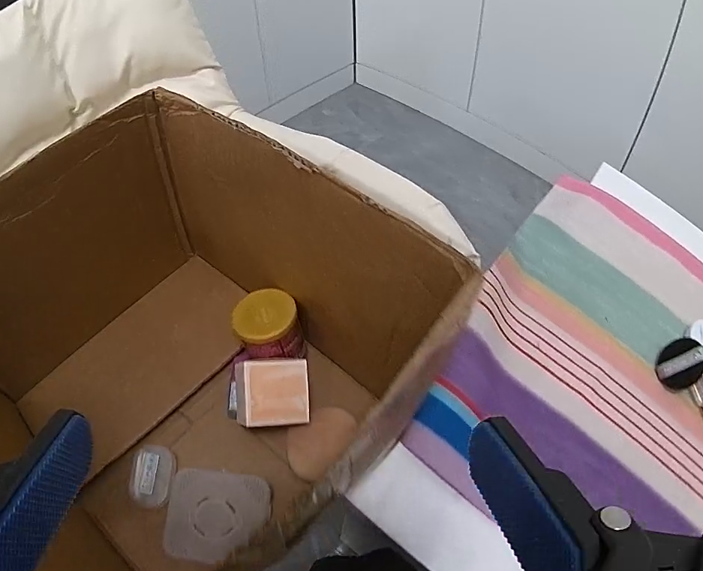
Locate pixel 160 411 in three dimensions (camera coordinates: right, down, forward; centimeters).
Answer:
(-17.1, 11.6, 38.6)

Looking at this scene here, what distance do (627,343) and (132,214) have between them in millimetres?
499

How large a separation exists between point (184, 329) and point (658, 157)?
1089mm

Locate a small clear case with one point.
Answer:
(152, 473)

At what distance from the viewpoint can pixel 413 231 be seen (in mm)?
254

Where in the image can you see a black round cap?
(683, 359)

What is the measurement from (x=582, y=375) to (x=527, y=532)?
353mm

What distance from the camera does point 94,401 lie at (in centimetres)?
38.6

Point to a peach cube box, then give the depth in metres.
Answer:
[276, 392], 0.349 metres

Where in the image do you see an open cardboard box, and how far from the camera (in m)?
(36, 263), 0.325 m

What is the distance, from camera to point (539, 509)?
80mm

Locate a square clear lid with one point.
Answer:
(217, 515)

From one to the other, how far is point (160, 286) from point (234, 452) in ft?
0.68

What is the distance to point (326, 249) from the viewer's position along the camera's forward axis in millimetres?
318

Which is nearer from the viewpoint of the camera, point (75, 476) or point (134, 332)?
point (75, 476)

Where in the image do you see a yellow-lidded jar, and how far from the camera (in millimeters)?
(265, 321), 382 millimeters

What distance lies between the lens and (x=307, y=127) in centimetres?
132.4

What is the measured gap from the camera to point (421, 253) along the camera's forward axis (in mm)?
258

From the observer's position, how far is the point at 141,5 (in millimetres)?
413

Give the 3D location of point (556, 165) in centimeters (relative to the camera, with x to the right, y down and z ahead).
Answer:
(57.2, -32.2, 115.6)

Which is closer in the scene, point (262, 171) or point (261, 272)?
point (262, 171)

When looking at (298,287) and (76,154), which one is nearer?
(76,154)

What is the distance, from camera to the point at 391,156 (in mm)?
1254
